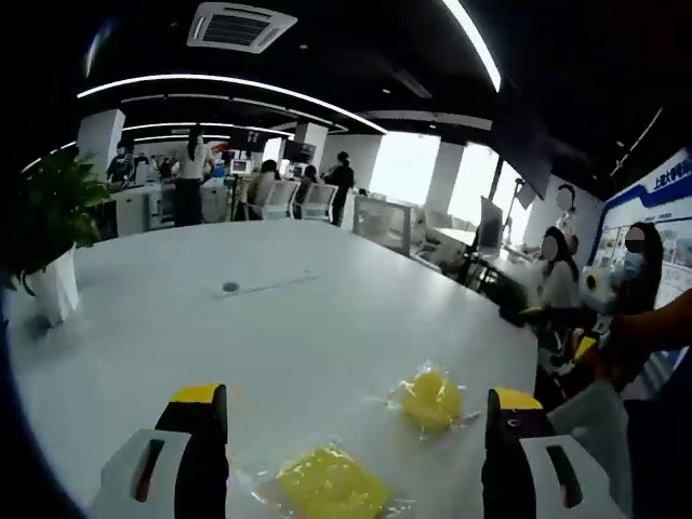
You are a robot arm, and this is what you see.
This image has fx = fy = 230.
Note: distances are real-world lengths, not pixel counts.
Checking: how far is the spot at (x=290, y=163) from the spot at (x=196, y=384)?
around 341.2 cm

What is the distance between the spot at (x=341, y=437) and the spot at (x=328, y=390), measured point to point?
around 7.0 cm

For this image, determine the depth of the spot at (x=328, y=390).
around 27.4 cm

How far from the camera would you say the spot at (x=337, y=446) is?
around 20.3 cm

